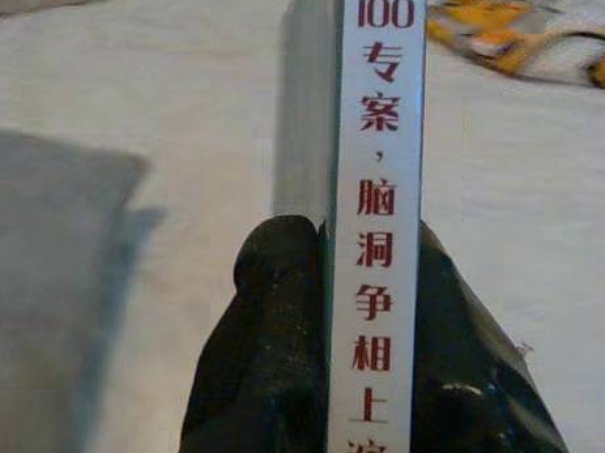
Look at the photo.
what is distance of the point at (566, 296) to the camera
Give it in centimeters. Close to 32.9 centimeters.
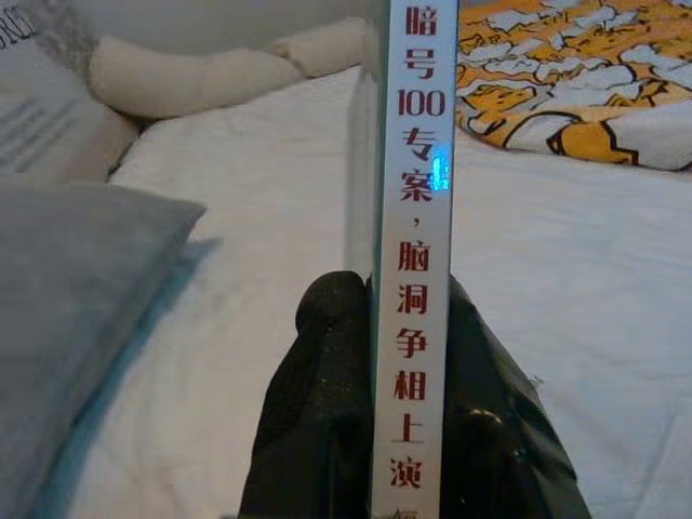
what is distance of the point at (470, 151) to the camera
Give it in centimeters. Close to 59.5 centimeters.
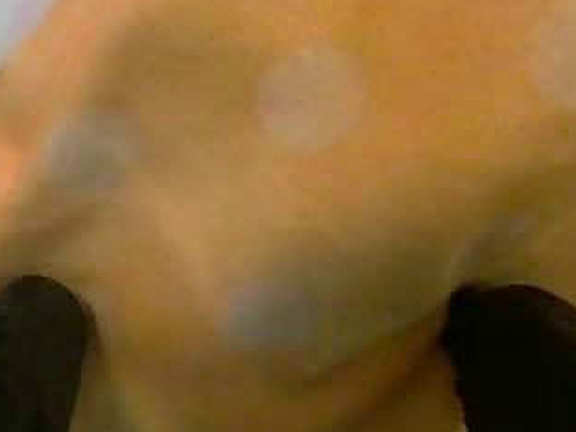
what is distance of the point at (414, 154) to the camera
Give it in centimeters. Close to 7.8 centimeters.
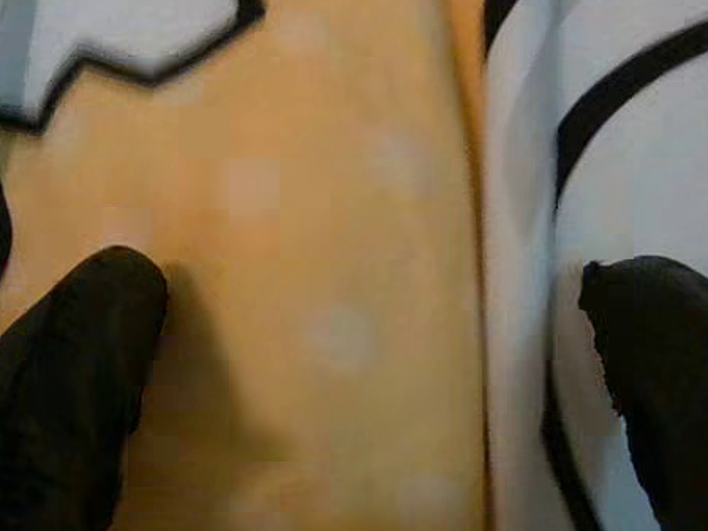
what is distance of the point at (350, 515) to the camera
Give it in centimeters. Close to 10.1 centimeters.
